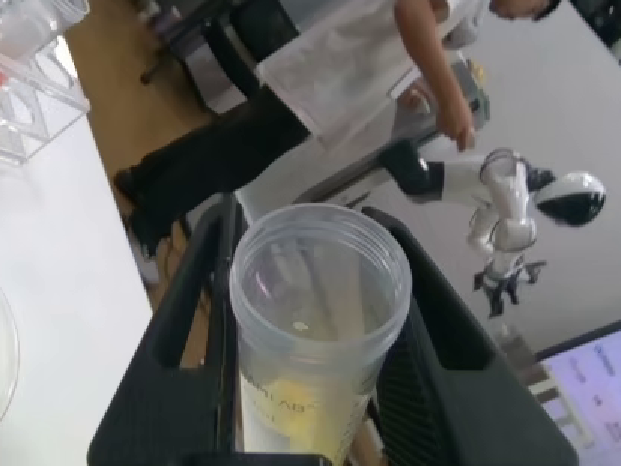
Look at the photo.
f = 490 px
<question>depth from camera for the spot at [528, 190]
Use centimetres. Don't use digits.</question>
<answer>One hundred eighty-seven centimetres.</answer>
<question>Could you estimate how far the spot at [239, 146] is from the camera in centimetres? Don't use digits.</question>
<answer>One hundred forty-three centimetres.</answer>
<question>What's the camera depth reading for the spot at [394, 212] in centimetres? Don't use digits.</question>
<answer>Three hundred twenty centimetres.</answer>
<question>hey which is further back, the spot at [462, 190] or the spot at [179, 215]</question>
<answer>The spot at [462, 190].</answer>
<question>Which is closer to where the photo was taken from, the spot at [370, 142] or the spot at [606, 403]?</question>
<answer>The spot at [370, 142].</answer>
